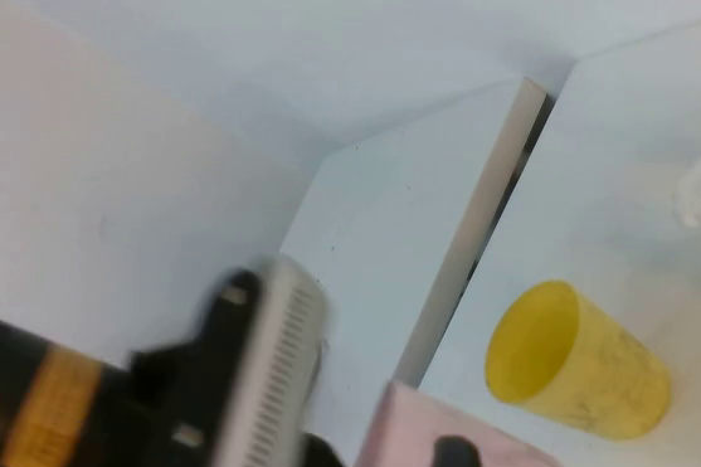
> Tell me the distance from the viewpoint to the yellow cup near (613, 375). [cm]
41.8 centimetres
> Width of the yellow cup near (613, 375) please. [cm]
7.0 centimetres
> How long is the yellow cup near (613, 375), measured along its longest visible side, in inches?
4.2 inches
